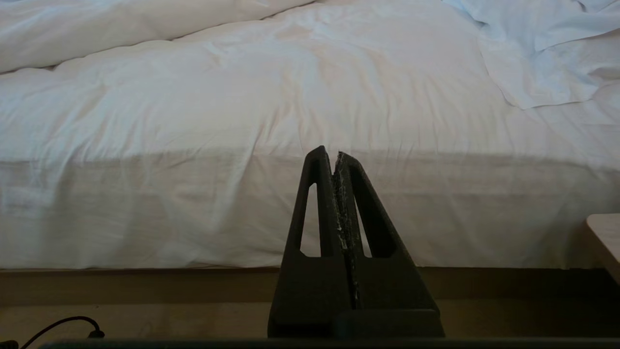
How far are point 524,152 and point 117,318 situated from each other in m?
0.895

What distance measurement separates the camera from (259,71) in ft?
1.620

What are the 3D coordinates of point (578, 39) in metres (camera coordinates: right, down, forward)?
(0.368, -0.185, 0.426)

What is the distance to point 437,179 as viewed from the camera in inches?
15.76

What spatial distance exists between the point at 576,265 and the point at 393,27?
1.738ft

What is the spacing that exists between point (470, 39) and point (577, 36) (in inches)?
6.60

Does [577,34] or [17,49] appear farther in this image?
[17,49]

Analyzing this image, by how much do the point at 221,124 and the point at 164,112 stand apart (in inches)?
3.39

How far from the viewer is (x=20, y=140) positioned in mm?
412

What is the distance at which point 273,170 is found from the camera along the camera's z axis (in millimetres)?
400

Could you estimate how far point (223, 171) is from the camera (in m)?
0.405

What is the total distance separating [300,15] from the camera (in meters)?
0.699

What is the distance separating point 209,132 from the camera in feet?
1.334

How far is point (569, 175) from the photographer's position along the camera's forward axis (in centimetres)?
40.4

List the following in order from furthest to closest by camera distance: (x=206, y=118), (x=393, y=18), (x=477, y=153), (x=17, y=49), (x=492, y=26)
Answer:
1. (x=393, y=18)
2. (x=492, y=26)
3. (x=17, y=49)
4. (x=206, y=118)
5. (x=477, y=153)

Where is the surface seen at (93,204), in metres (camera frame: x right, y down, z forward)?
(-0.305, 0.043, 0.434)

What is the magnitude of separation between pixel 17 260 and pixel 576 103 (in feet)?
2.835

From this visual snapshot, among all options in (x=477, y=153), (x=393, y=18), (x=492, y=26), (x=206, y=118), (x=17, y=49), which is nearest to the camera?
(x=477, y=153)

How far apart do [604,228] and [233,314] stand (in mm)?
685

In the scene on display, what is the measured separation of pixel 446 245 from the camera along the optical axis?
0.466m

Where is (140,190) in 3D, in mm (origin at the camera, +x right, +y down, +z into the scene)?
(-232, 23, 421)

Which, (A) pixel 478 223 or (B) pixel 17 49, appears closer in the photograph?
(A) pixel 478 223
